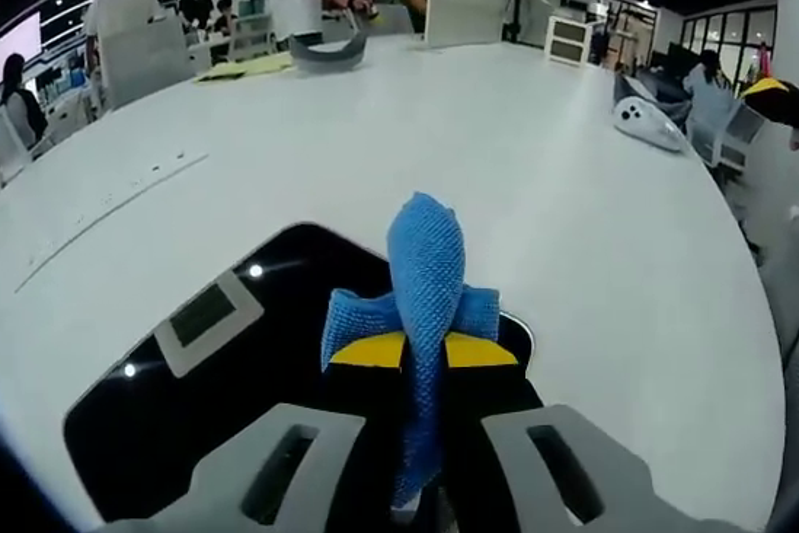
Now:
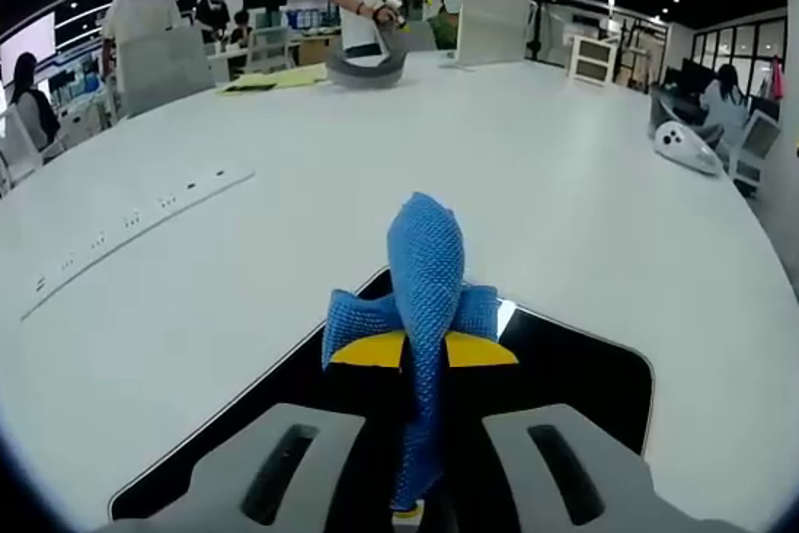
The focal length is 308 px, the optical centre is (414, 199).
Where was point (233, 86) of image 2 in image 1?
[207, 76]
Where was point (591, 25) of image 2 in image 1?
[579, 9]
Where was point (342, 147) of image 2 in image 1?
[288, 128]
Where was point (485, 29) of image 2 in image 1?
[455, 11]
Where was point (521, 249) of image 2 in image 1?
hidden
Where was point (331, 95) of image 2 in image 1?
[296, 80]
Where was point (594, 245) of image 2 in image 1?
[507, 213]
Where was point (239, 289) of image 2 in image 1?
[179, 248]
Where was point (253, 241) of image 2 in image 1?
[197, 210]
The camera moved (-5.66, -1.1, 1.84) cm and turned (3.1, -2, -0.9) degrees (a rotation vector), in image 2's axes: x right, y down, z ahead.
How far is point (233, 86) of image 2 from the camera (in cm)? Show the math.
In image 1: (207, 76)
Lens distortion: too large to triangulate
Depth: about 59.9 cm
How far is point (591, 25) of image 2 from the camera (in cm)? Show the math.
In image 1: (579, 9)
Lens distortion: too large to triangulate
Depth: about 444.4 cm
